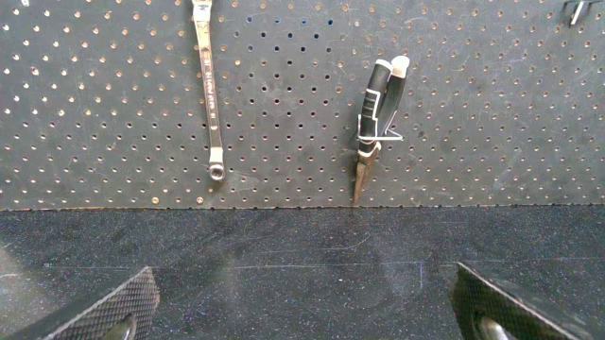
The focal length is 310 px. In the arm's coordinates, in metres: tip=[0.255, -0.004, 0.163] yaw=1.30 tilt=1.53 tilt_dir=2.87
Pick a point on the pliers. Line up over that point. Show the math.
Pliers: pixel (379, 99)
Going straight down, the gripper lands: below the image
Error right in the image ≈ 0.063 m
Error up in the image ≈ 0.217 m
Image right, in the arm's axes = (cos(yaw), sin(yaw)) = (cos(1.30), sin(1.30)) = (0.267, 0.964)
Image up, in the arm's axes = (-sin(yaw), cos(yaw)) = (-0.964, 0.267)
Move = error right * image right + error up * image up = 0.063 * (0.267, 0.964) + 0.217 * (-0.964, 0.267) = (-0.192, 0.119) m
Goal = tip + move = (0.255, -0.004) + (-0.192, 0.119) = (0.063, 0.115) m
Length of the move = sqrt((-0.192)^2 + 0.119^2) = 0.226 m
Lined up before the move (within 0.02 m)? 0.226 >= 0.02, so no
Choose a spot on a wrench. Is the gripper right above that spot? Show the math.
Wrench: pixel (209, 94)
Going straight down, the gripper lands: below the image
Error right in the image ≈ -0.101 m
Error up in the image ≈ 0.229 m
Image right, in the arm's axes = (cos(yaw), sin(yaw)) = (cos(1.30), sin(1.30)) = (0.267, 0.964)
Image up, in the arm's axes = (-sin(yaw), cos(yaw)) = (-0.964, 0.267)
Move = error right * image right + error up * image up = -0.101 * (0.267, 0.964) + 0.229 * (-0.964, 0.267) = (-0.248, -0.036) m
Goal = tip + move = (0.255, -0.004) + (-0.248, -0.036) = (0.007, -0.040) m
Length of the move = sqrt((-0.248)^2 + (-0.036)^2) = 0.251 m
Lined up (within 0.02 m)? 0.251 >= 0.02, so no
